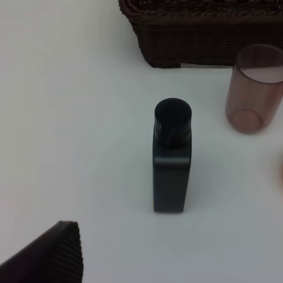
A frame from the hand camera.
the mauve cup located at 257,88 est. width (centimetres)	6.4
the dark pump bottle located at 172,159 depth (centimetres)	29.6
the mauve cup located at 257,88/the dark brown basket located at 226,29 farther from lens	dark brown basket
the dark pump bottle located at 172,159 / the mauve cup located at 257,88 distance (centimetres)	14.7
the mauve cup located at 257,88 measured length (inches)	4.5
